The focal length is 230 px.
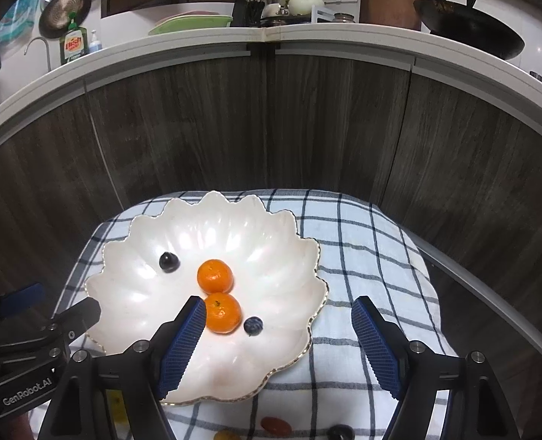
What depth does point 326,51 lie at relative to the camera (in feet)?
1.264

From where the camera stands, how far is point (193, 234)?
33.5 centimetres

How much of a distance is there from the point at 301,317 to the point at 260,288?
83 mm

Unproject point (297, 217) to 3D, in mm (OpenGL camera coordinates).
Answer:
(45, 4, -397)

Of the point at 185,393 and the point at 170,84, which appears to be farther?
the point at 170,84

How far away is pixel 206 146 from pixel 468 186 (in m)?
0.577

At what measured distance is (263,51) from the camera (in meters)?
0.500

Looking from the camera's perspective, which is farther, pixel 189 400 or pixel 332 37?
pixel 332 37

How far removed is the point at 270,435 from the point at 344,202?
15.24 inches

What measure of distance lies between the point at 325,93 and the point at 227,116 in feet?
0.829

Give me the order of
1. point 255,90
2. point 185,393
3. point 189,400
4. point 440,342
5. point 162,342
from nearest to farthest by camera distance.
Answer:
point 162,342
point 189,400
point 185,393
point 440,342
point 255,90

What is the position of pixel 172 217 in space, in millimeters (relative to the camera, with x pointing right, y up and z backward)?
(-147, 5, -328)

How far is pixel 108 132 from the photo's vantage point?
374 mm

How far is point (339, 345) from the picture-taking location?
227mm

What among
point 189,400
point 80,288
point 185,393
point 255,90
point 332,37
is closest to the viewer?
point 189,400

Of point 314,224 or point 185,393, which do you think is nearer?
point 185,393

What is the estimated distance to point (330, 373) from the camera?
0.667ft

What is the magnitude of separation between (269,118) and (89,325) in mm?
633

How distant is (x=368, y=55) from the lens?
1.074 ft

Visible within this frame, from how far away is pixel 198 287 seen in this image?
289mm

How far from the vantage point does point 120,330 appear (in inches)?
8.30

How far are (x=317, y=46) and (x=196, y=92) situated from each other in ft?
0.936

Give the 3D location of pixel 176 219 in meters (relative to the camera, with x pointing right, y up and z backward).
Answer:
(-0.141, 0.002, -0.330)
